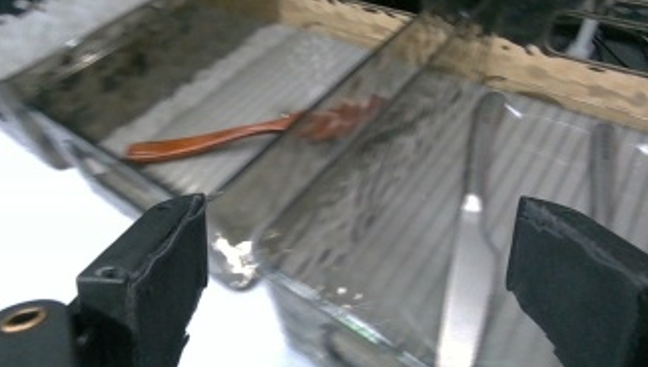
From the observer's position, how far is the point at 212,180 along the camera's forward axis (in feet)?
0.945

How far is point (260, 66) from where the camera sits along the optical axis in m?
0.375

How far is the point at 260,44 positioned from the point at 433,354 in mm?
290

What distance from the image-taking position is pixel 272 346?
0.686 ft

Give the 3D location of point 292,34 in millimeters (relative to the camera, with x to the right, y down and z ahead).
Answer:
(-30, -139, 407)

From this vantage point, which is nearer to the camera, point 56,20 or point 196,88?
point 196,88

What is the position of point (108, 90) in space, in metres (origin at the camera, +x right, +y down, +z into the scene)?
(-0.152, -0.066, 0.302)

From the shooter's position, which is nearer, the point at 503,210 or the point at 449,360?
the point at 449,360

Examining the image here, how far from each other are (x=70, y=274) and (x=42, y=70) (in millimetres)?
128

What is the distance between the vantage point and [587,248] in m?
0.075

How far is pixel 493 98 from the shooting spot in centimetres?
32.0

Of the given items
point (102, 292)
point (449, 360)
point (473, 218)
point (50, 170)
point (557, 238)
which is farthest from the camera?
point (50, 170)

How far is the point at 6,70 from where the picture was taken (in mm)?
386

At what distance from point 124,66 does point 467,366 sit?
0.285 m

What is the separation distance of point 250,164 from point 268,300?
0.079 meters

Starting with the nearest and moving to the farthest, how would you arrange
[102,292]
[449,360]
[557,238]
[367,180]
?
1. [102,292]
2. [557,238]
3. [449,360]
4. [367,180]

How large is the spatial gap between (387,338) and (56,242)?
20.8 cm

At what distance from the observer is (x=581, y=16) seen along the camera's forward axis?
27.4 cm

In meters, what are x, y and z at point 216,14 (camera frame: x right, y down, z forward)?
(-0.083, -0.130, 0.332)

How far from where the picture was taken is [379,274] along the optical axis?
0.752ft

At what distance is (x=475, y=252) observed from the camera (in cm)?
23.4

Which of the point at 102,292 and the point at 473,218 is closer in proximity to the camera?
the point at 102,292

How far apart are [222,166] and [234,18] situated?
131 mm
